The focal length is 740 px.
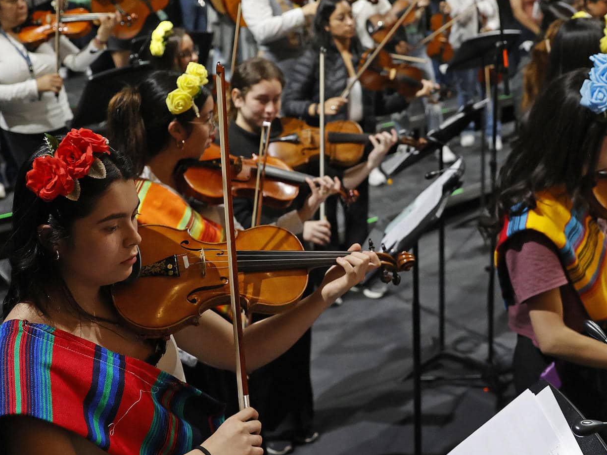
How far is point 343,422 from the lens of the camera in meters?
2.96

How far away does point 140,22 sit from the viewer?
541cm

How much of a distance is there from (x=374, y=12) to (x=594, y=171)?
3.56 m

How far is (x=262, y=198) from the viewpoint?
8.75 ft

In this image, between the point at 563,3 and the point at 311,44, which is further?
the point at 563,3

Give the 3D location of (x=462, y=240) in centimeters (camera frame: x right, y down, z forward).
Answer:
(100, 8, 467)

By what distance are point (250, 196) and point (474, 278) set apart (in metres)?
1.93

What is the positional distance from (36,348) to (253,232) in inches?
26.4

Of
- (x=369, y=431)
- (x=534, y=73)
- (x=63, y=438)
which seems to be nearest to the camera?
(x=63, y=438)

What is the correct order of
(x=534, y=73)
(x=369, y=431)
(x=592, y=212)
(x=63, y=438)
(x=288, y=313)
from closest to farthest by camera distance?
1. (x=63, y=438)
2. (x=288, y=313)
3. (x=592, y=212)
4. (x=369, y=431)
5. (x=534, y=73)

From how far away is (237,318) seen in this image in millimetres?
1316

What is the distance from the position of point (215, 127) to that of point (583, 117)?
1.03 meters

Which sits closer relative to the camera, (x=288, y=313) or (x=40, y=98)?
(x=288, y=313)

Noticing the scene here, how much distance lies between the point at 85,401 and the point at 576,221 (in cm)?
133

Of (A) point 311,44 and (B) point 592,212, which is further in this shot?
(A) point 311,44

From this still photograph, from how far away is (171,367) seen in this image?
150 cm

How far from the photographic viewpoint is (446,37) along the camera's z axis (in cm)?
614

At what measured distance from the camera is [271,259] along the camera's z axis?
1.64 meters

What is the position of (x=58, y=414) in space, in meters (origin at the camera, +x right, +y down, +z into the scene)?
(-0.38, 0.29, 1.15)

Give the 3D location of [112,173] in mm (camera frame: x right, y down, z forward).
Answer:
(-333, -94, 1282)

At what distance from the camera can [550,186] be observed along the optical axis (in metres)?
1.94

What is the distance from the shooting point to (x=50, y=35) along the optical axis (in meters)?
3.89

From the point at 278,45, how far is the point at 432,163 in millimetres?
1656
